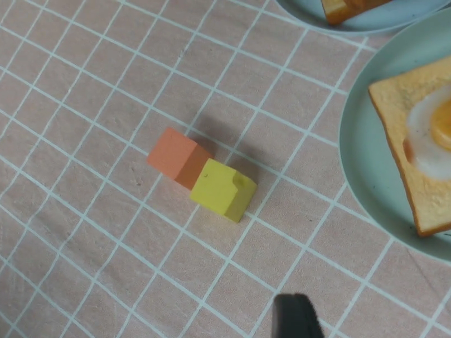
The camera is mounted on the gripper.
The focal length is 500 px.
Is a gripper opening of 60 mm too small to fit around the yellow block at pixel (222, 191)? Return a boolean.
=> false
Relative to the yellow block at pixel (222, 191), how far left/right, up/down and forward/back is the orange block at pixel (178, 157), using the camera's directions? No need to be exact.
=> left by 35 mm, then up by 29 mm, then forward by 22 mm
